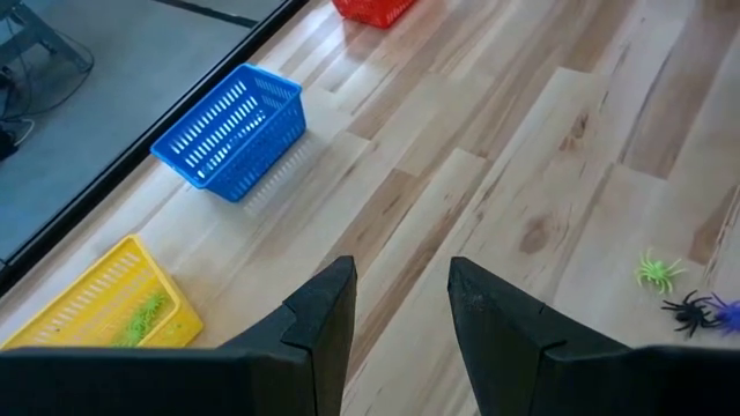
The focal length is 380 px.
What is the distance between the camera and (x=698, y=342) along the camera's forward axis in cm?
24.9

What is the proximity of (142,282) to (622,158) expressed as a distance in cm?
47.1

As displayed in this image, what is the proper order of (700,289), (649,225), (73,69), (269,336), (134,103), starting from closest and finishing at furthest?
(269,336), (700,289), (649,225), (134,103), (73,69)

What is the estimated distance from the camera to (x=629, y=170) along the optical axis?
323 millimetres

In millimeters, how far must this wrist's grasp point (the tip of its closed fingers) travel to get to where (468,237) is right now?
232

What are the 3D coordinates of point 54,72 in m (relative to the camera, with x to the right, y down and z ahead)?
(-2.302, -1.006, 2.686)

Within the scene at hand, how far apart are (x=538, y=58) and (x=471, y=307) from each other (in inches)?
16.41

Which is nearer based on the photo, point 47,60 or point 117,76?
point 117,76

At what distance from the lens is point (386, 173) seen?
38.8cm

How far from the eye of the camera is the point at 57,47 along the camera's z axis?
258.4 cm

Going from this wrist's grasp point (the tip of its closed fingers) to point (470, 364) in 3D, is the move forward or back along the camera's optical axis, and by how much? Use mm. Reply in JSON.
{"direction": "back", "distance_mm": 20}

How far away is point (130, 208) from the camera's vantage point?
0.459m

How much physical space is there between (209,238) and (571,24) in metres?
0.477

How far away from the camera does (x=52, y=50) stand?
8.815 feet

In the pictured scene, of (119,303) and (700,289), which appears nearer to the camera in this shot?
(700,289)

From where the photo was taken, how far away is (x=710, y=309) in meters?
0.257

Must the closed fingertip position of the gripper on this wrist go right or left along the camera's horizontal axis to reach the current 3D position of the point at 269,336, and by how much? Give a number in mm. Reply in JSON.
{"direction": "left", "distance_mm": 27}

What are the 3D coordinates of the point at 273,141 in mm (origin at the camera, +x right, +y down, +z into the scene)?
(-109, -77, 413)

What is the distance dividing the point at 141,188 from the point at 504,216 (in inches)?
17.17

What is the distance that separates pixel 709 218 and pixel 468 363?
311 millimetres

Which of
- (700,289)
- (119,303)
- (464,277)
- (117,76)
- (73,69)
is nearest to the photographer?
(464,277)

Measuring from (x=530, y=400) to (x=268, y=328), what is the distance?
0.046m

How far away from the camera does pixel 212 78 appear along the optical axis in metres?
0.529

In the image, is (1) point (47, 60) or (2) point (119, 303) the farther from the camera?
(1) point (47, 60)

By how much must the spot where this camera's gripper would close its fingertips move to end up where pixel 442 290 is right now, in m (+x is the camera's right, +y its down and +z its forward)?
(0.048, 0.047, 0.202)

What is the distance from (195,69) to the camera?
7.378 ft

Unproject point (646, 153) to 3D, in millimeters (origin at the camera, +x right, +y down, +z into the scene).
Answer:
(243, -51, 328)
